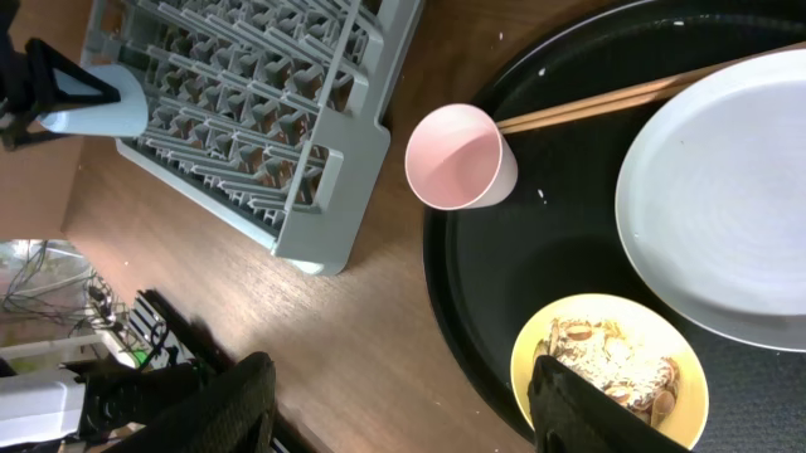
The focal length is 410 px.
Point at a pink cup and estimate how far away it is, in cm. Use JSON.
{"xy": [460, 156], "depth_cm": 32.7}
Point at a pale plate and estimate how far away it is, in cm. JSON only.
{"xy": [724, 203], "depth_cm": 27.8}
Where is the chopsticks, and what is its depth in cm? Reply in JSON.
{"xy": [605, 101], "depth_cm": 32.1}
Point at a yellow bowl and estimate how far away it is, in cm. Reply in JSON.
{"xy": [611, 379], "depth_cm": 29.6}
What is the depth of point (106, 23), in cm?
58.7
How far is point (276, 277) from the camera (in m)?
0.503
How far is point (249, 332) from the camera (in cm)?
52.0
